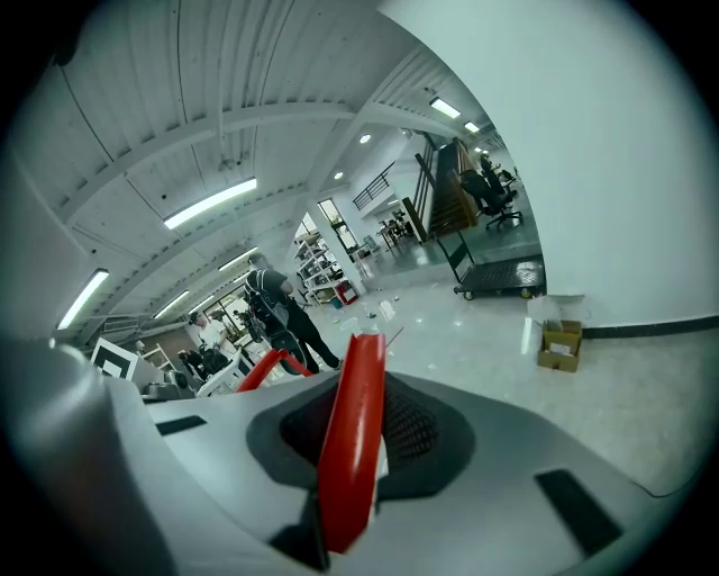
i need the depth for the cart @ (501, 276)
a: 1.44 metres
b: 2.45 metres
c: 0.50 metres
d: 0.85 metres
a
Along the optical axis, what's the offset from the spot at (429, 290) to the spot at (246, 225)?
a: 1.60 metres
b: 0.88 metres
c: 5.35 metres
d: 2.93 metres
b
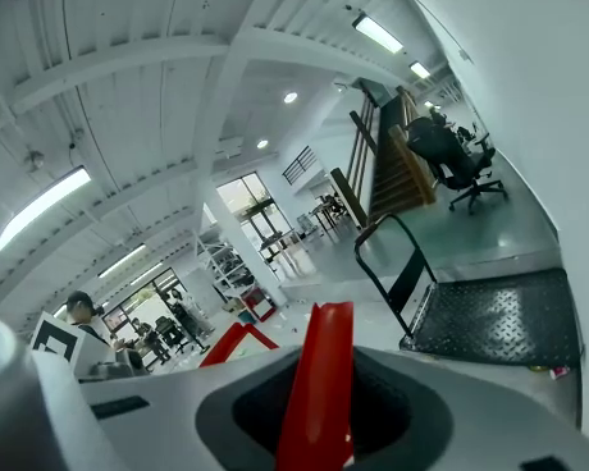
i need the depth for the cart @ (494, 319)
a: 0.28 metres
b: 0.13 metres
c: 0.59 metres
c
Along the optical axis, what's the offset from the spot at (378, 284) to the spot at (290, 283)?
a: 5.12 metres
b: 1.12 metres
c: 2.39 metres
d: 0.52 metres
c
